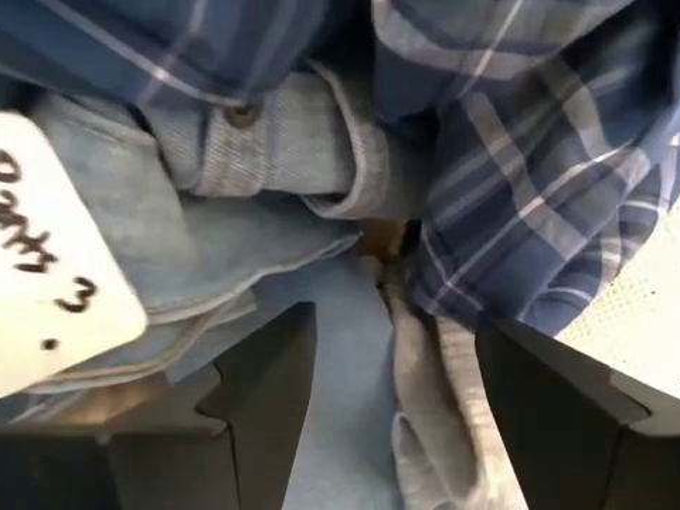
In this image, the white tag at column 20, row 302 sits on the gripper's left.
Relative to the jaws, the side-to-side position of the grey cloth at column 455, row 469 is 0.02 meters to the right.
